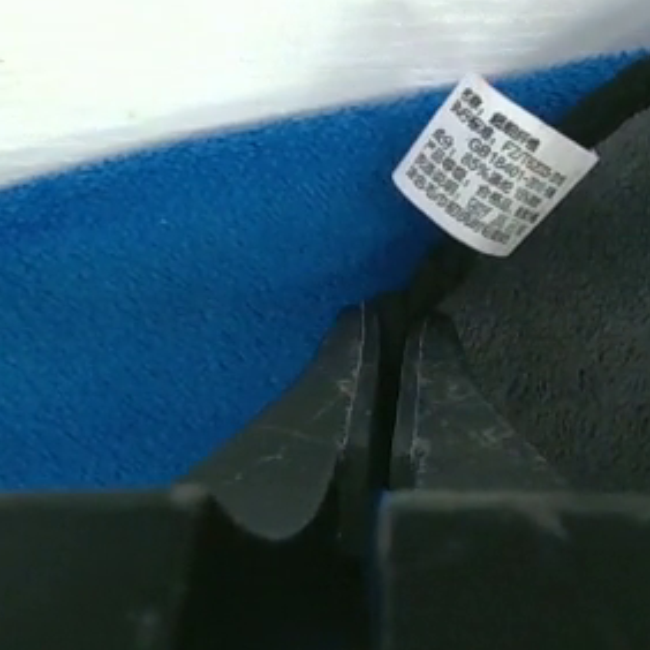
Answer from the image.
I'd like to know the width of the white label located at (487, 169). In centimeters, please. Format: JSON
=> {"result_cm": 2.2}
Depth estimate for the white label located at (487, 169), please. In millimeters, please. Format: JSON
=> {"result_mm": 129}
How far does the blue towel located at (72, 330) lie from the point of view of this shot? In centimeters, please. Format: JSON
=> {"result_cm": 14.2}
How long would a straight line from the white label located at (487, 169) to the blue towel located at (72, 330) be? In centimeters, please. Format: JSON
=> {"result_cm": 7.0}
